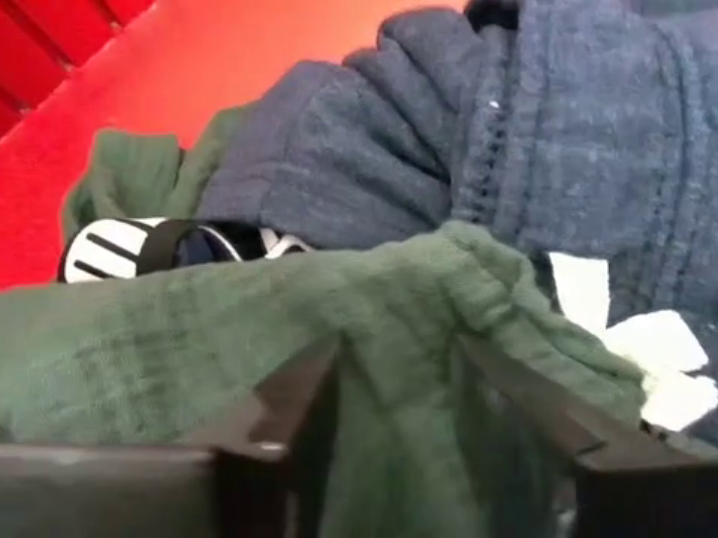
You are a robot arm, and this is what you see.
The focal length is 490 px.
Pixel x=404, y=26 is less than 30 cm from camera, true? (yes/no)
Yes.

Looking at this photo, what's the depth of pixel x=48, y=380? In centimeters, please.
About 9.6 cm.

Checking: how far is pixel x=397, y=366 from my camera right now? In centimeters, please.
About 10.3 cm.

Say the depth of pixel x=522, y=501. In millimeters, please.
About 74 mm.

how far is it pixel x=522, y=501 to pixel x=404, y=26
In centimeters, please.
About 12.9 cm.

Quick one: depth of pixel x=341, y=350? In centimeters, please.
About 9.9 cm.

